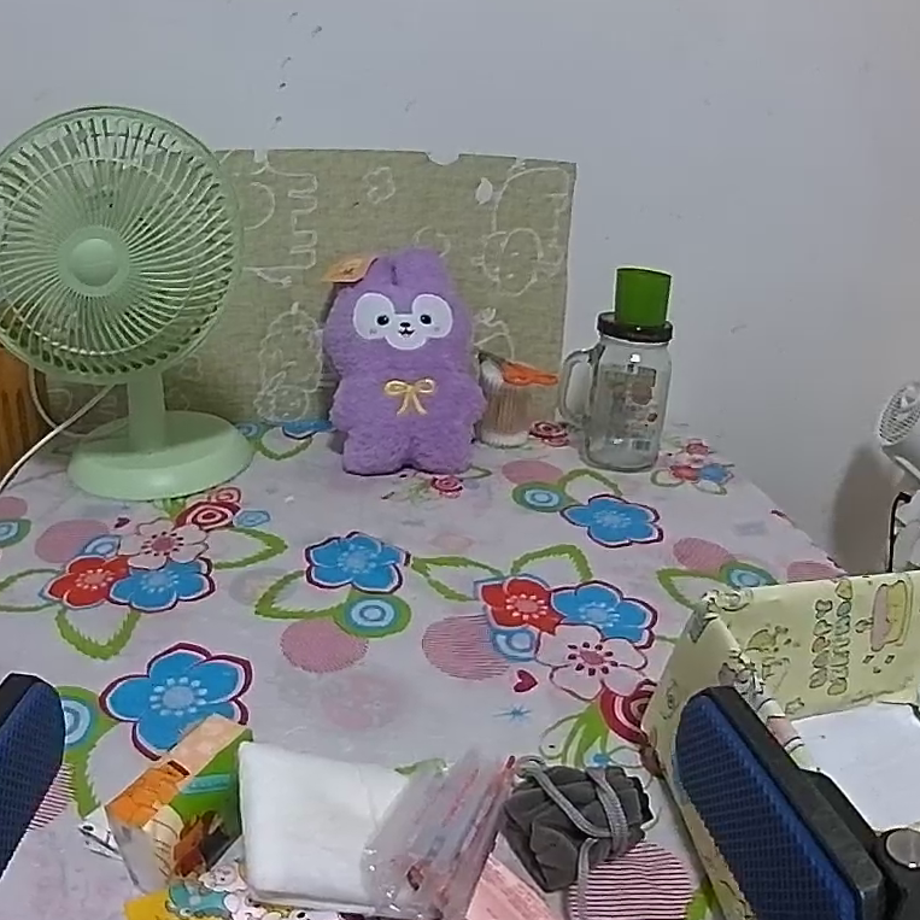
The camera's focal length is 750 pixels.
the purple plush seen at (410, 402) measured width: 0.127 metres
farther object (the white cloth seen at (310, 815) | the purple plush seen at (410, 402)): The purple plush
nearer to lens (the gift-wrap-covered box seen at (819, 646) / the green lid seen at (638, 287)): The gift-wrap-covered box
